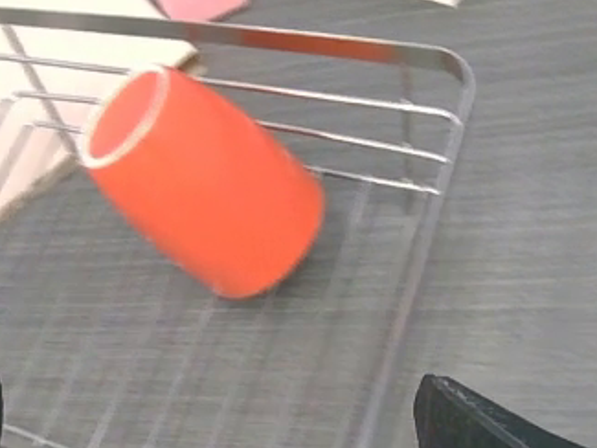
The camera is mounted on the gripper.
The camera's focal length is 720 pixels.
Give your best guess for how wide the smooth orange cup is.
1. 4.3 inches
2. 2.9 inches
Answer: 2.
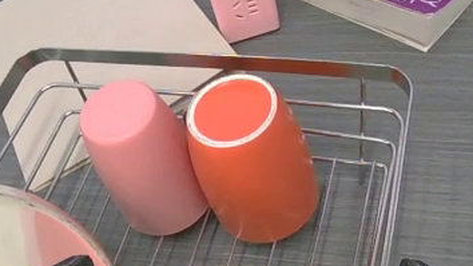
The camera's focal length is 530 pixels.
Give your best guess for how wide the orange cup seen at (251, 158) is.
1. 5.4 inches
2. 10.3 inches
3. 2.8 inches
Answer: 3.
